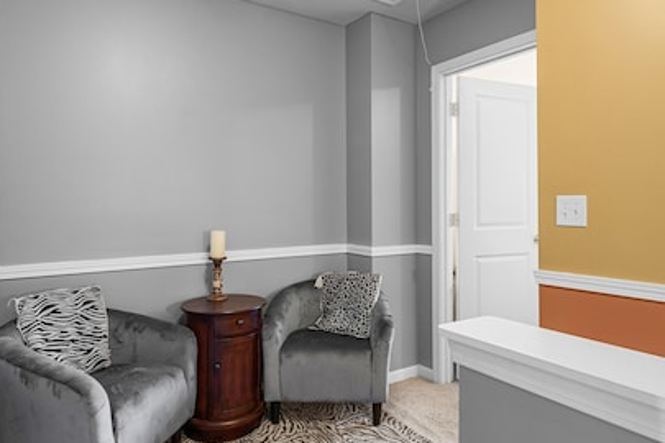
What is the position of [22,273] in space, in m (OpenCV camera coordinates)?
(-1.53, 0.25, 2.50)

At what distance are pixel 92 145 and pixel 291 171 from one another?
1.21 metres

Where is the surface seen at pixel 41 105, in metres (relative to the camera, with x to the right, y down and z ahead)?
(-1.47, -0.59, 2.53)

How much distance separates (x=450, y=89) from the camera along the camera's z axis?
337 cm

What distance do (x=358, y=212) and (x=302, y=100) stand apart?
865mm

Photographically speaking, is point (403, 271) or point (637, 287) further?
point (403, 271)

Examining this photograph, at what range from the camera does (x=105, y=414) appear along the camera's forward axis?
5.95 feet

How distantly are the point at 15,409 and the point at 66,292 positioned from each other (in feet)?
2.11

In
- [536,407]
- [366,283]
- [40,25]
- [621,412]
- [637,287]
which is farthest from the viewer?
[366,283]

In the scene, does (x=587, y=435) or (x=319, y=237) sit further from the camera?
(x=319, y=237)

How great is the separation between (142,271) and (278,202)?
0.94 metres

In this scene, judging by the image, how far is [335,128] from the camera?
11.6 feet

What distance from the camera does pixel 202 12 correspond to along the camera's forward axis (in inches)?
117

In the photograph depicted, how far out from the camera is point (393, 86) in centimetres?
344

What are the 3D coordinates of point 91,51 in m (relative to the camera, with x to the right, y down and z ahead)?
(-1.29, -0.91, 2.65)

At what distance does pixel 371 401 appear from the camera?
2737 millimetres

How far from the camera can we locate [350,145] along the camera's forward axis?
3534 mm

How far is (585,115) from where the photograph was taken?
1985 millimetres

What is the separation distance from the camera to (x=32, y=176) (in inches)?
99.2

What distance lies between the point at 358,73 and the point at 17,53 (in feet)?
6.58

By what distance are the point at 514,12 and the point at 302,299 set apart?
84.6 inches

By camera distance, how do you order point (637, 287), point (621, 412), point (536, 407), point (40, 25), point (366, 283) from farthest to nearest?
point (366, 283)
point (40, 25)
point (637, 287)
point (536, 407)
point (621, 412)
